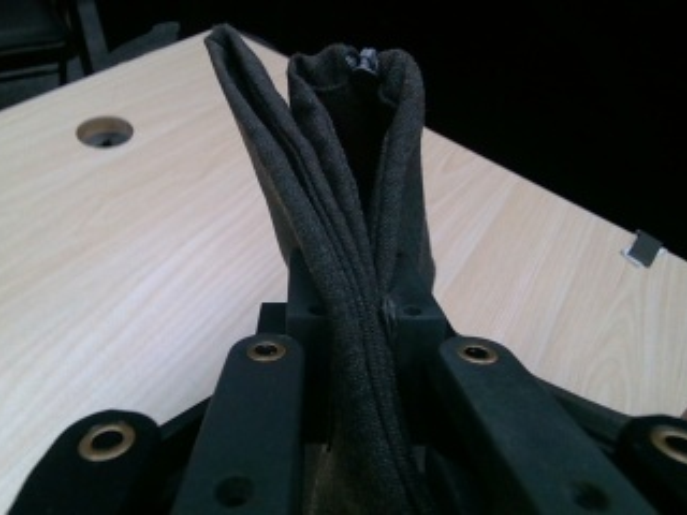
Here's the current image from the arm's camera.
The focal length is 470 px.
| more remote of the spot at pixel [1, 144] and the spot at pixel [74, 52] | The spot at pixel [74, 52]. |
| the spot at pixel [404, 282] depth from viewpoint | 10 centimeters. |
| the spot at pixel [256, 284] z distance from camera | 33 centimeters. |
| the spot at pixel [162, 483] depth | 6 centimeters. |
| the spot at pixel [50, 256] camera depth | 31 centimeters. |
| depth of the spot at pixel [117, 262] | 32 centimeters. |
